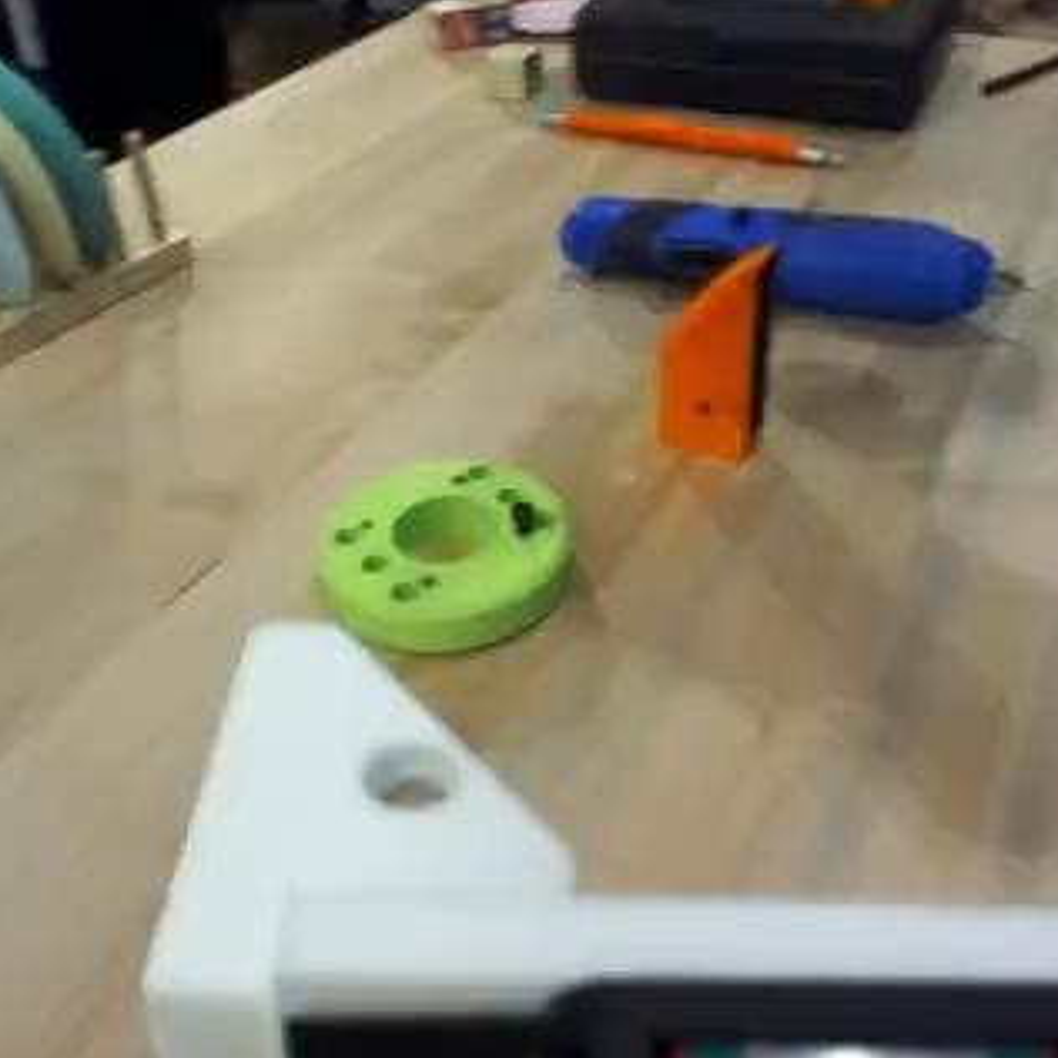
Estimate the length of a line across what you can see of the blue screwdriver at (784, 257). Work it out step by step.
Real size ~ 4.4 cm
Endpoints: (780, 302), (789, 208)
Size in the image = sqrt((789 - 780)**2 + (302 - 208)**2) = 94 px
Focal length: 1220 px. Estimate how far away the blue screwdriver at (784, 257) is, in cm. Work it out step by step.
Depth = focal length * real size / size in the image = 1220 * 4.4 / 94 = 57.1 cm
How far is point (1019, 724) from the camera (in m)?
0.378
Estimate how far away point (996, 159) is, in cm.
72.7
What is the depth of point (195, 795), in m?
0.366
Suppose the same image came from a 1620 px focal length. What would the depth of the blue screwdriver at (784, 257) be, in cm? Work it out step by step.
Depth = focal length * real size / size in the image = 1620 * 4.4 / 94 = 75.8 cm
